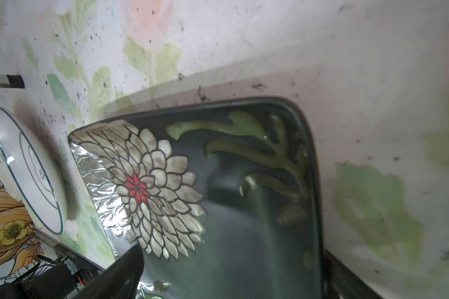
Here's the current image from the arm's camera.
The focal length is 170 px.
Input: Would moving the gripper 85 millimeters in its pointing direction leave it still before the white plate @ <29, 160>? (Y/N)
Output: Y.
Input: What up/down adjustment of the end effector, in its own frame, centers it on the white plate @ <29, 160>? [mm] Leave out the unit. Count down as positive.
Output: 51
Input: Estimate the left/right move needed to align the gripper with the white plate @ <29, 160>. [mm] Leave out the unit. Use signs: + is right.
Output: -348
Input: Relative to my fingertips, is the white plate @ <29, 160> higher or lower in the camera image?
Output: Higher.
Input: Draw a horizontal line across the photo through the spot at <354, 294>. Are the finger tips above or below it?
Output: Above.
